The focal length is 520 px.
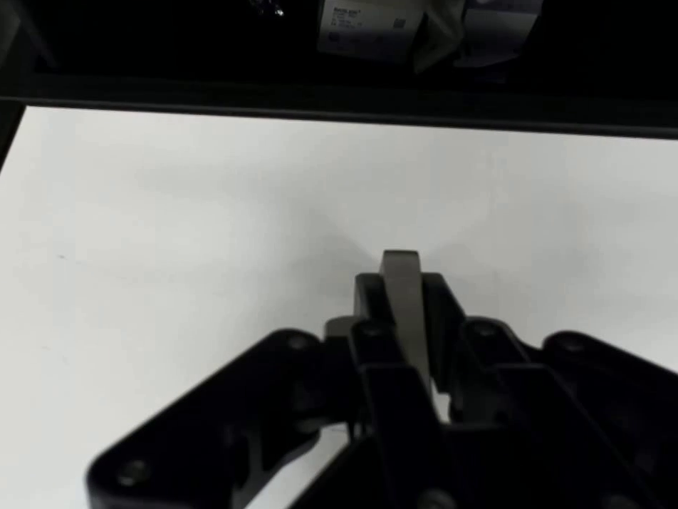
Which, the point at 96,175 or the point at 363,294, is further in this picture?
the point at 96,175

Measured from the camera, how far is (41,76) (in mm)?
238

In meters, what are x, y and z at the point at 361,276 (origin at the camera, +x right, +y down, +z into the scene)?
(0.007, 0.007, 0.165)

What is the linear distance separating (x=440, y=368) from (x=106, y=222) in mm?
145

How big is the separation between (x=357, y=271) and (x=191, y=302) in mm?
64

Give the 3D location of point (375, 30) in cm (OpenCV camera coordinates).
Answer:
(3.4, -21.2, 49.9)

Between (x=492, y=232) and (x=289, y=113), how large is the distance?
10.1 centimetres

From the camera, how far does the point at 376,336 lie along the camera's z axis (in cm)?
12.6

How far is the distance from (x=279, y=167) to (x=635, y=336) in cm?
15.0

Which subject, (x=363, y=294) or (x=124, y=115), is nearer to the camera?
(x=363, y=294)

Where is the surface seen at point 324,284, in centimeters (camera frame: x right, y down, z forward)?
(-0.6, 1.1, 19.9)

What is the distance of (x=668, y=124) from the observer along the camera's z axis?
23.3 cm

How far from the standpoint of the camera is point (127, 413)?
0.577 feet

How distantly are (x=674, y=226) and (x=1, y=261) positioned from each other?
0.874 feet

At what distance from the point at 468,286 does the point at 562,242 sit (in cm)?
4.3

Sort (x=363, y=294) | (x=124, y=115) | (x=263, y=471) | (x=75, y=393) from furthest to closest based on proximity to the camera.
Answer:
(x=124, y=115) > (x=75, y=393) > (x=363, y=294) > (x=263, y=471)

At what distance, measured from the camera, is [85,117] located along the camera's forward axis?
23.0 centimetres

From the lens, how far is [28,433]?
17.2cm

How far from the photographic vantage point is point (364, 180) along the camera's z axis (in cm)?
22.1

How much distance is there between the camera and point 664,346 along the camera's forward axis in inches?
7.57

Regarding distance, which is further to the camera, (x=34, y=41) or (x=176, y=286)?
(x=34, y=41)

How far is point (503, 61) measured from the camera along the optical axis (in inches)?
22.21

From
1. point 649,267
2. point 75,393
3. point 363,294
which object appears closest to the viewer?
point 363,294
